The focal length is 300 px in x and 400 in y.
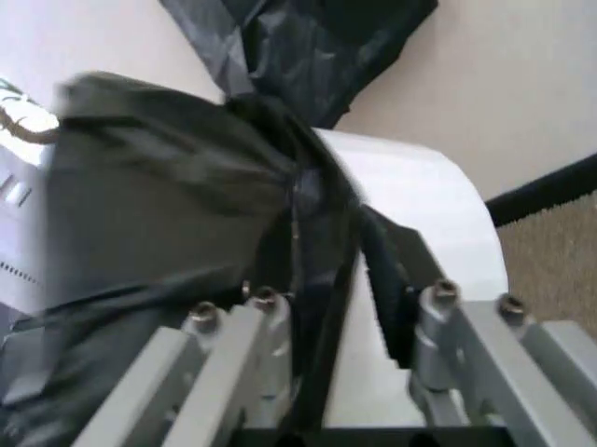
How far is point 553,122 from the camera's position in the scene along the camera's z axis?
1.379 feet

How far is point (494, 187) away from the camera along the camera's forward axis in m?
0.51

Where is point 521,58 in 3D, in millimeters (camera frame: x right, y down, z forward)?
(292, -161, 381)

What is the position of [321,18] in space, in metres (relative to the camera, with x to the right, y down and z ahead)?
(0.032, -0.183, 0.355)

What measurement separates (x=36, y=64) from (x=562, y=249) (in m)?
0.97

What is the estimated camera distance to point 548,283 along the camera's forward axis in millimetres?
464

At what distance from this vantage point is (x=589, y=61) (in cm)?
36.6

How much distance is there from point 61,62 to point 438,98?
0.68m

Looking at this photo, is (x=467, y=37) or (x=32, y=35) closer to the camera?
(x=467, y=37)

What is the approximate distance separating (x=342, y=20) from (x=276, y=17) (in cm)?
7.9

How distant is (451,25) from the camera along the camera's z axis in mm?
380

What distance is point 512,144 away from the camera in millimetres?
457

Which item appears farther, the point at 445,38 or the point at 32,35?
the point at 32,35

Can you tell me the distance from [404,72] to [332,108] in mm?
132

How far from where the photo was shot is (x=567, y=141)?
0.43 meters

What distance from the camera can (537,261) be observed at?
0.49 meters
